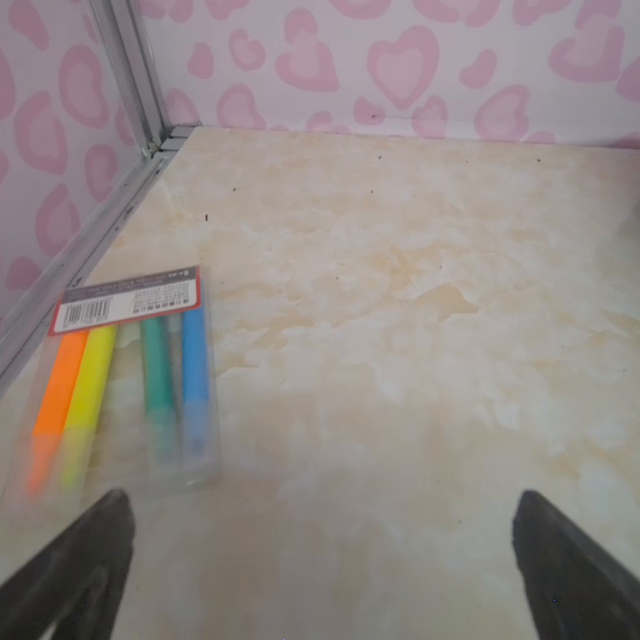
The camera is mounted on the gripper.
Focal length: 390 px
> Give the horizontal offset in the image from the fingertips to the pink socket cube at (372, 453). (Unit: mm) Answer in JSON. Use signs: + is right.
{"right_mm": null}
> label visible? Answer in JSON.
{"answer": true}
> Determine the left-right offset of the marker pack at (124, 412) from the fingertips. (Unit: mm) Answer in JSON. Positive means right.
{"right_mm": -106}
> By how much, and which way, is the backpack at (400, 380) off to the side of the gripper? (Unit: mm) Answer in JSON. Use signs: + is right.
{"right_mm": null}
